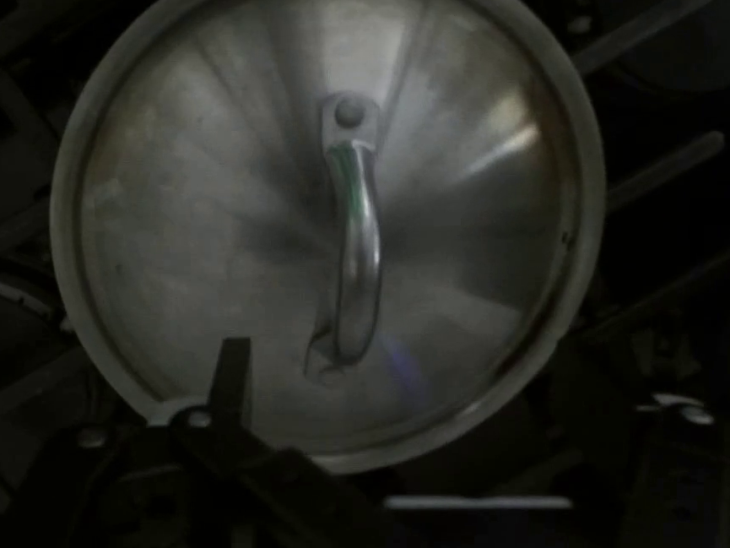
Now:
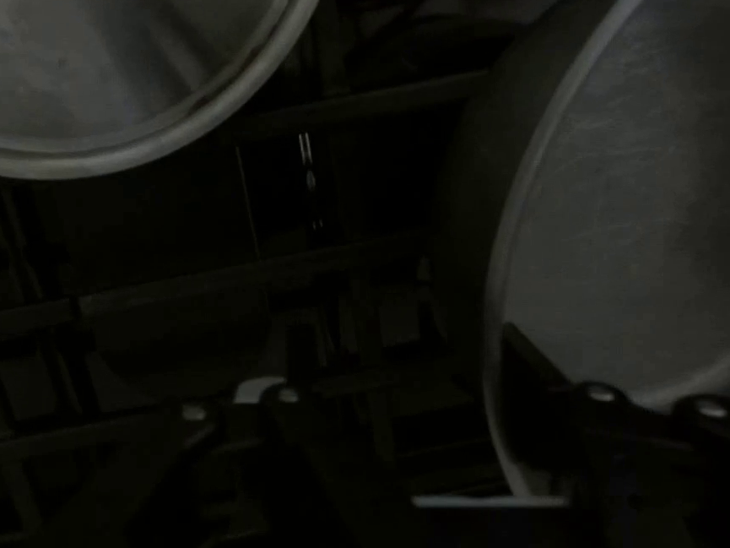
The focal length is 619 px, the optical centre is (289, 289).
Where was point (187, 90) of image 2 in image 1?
[492, 357]
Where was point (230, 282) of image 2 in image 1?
[551, 472]
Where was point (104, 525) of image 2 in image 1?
on the gripper
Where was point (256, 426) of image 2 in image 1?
on the gripper
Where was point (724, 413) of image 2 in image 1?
on the gripper
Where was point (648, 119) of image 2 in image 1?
out of view
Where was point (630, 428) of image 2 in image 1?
on the gripper
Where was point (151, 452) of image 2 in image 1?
on the gripper
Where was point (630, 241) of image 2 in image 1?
out of view
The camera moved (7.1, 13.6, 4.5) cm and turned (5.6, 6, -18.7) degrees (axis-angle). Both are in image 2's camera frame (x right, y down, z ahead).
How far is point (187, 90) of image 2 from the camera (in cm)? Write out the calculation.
In image 1: (492, 357)
Lens distortion: small
Without the rotation = (492, 357) rotated by (-5.6, -6, 18.7) degrees = (385, 467)
Shift in y = 467 - 90 = 377 px
Pixels from centre = 467 - 289 = 178 px
Depth = (focal length × move down - pixels from centre × move ahead) / shift = (619 × 13.6 - 178 × 4.5) / 377 = (8418.4 - 801) / 377 = 7617.4 / 377 = 20.2 cm
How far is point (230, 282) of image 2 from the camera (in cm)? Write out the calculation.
In image 1: (551, 472)
Lens distortion: small
Without the rotation = (551, 472) rotated by (-5.6, -6, 18.7) degrees = (406, 597)
Shift in y = 597 - 282 = 315 px
Pixels from centre = 597 - 289 = 308 px
Depth = (focal length × move down - pixels from centre × move ahead) / shift = (619 × 13.6 - 308 × 4.5) / 315 = (8418.4 - 1386) / 315 = 7032.4 / 315 = 22.3 cm
